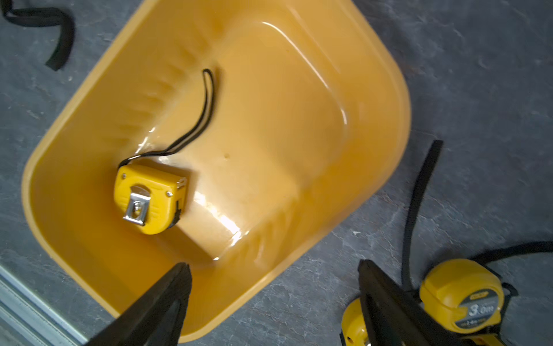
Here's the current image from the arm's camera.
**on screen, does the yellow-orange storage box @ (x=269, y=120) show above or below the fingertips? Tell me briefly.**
In the picture, the yellow-orange storage box @ (x=269, y=120) is above the fingertips.

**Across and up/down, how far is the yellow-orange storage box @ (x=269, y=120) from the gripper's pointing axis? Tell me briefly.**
Go 0.4 centimeters to the left and 4.6 centimeters up.

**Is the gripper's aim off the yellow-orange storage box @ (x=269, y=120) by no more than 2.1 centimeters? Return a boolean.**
false

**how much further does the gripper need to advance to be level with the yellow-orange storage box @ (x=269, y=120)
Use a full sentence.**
The forward offset of the yellow-orange storage box @ (x=269, y=120) from the gripper's fingertips along the gripper's pointing direction is 11.0 centimeters.

